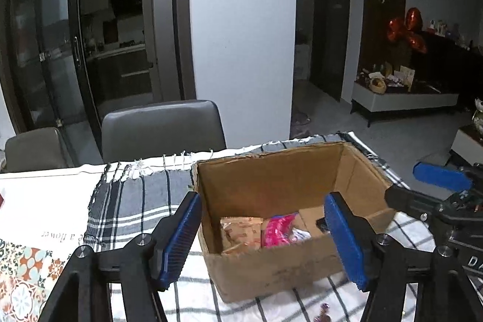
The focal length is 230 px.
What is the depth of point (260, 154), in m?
0.310
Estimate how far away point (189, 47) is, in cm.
111.6
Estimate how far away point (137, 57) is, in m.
2.660
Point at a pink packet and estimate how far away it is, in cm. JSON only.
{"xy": [279, 229], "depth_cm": 32.7}
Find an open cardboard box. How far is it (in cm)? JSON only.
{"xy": [295, 171], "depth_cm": 33.9}
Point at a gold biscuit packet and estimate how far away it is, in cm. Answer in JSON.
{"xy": [242, 231], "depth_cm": 33.2}
